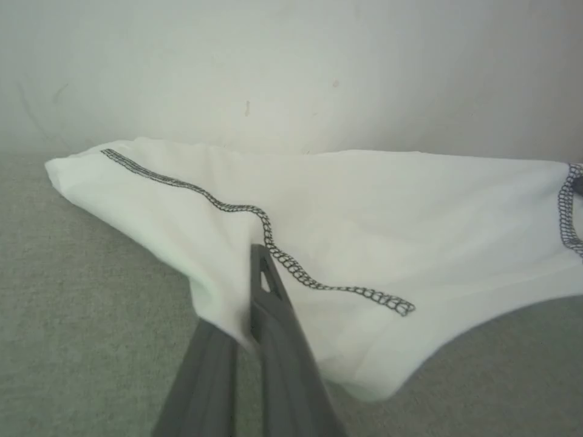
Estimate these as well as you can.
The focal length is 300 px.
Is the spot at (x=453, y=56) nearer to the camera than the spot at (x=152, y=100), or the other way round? the spot at (x=152, y=100)
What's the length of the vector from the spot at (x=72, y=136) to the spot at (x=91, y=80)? 0.079 metres
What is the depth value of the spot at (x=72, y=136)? 0.351 metres
